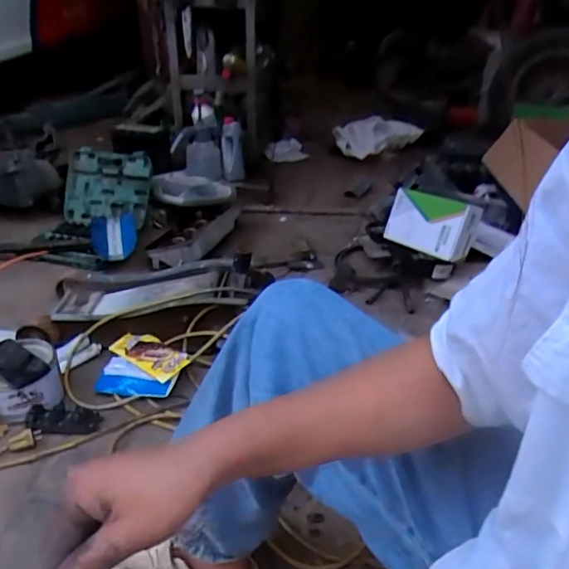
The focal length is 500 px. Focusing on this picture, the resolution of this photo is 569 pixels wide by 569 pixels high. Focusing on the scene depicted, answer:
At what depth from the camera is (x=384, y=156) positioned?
2.351m

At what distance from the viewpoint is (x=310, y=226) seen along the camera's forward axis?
5.732 ft

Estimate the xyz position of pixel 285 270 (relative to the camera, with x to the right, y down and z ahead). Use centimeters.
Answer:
(0.4, -4.1, 148.4)

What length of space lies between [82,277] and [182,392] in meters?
0.463

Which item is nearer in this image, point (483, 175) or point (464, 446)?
point (464, 446)

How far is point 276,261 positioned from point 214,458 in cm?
117.8

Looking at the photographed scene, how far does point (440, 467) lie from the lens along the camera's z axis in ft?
1.405

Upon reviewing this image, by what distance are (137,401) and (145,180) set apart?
0.956 meters

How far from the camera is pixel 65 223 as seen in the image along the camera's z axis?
1.711 m

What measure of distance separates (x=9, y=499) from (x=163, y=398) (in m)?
0.309

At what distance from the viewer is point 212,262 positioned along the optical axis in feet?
4.056

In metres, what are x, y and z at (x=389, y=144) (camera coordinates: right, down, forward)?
(0.504, -0.672, 2.382)

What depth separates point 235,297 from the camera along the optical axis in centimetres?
110.1

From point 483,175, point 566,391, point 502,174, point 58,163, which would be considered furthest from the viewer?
point 58,163

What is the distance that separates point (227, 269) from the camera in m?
1.199

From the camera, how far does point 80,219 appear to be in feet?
5.694

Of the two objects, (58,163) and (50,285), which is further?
(58,163)

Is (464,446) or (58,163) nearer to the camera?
(464,446)

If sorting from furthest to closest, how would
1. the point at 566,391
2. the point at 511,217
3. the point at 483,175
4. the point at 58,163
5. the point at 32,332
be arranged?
the point at 58,163
the point at 483,175
the point at 511,217
the point at 32,332
the point at 566,391

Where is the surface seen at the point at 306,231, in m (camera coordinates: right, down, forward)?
(0.075, -0.181, 1.701)

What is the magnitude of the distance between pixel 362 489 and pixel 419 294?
0.939m

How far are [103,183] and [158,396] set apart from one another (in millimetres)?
984

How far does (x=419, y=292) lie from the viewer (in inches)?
52.87
